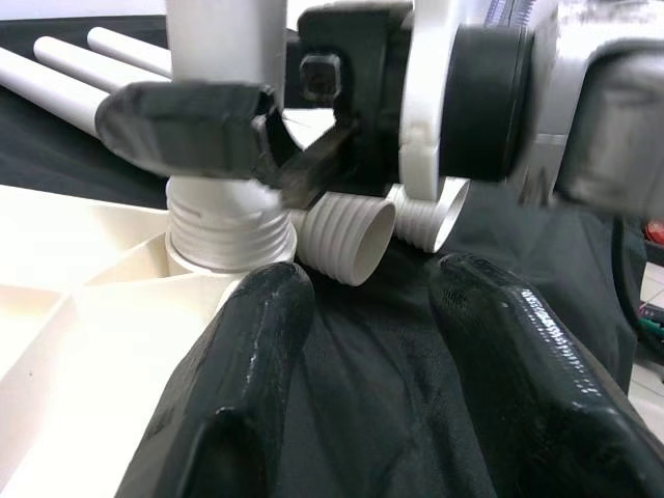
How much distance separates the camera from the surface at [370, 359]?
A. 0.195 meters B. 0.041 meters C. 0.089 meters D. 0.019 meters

A

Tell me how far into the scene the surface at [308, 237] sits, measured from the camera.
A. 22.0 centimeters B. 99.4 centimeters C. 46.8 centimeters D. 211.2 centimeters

A

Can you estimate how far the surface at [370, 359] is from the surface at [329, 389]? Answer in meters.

0.027 meters.

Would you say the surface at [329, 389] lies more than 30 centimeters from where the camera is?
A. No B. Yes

A

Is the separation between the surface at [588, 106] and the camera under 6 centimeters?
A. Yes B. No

B

